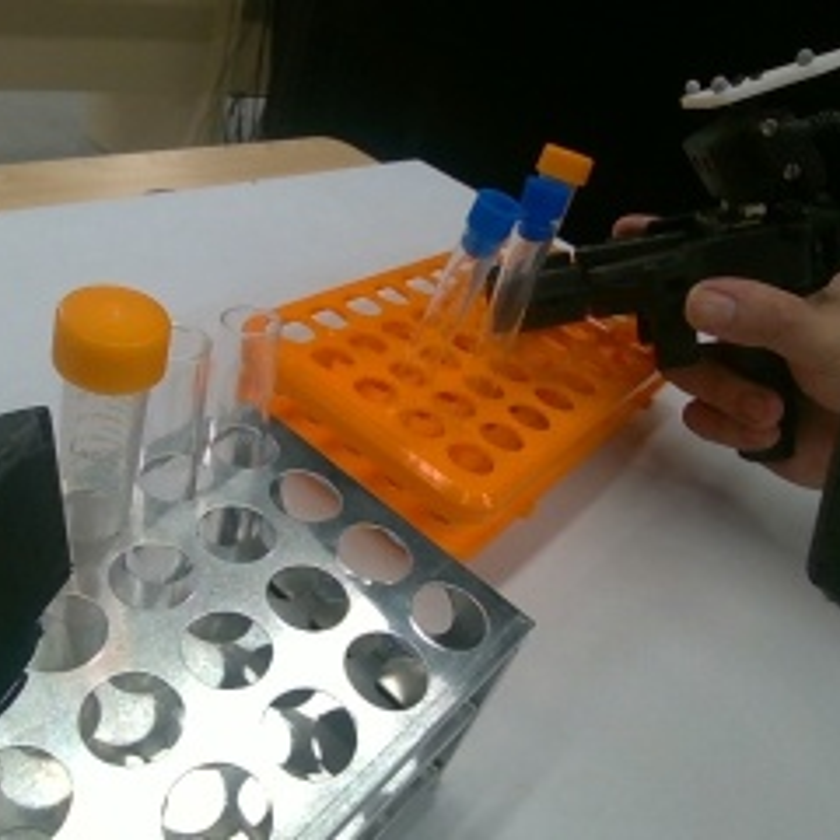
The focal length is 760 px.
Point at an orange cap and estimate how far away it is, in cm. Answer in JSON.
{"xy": [113, 327], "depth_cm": 13.8}
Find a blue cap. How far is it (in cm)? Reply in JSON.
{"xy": [544, 190], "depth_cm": 26.8}
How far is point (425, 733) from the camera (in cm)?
15.2
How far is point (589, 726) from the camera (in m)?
0.252
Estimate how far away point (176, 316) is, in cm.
38.1
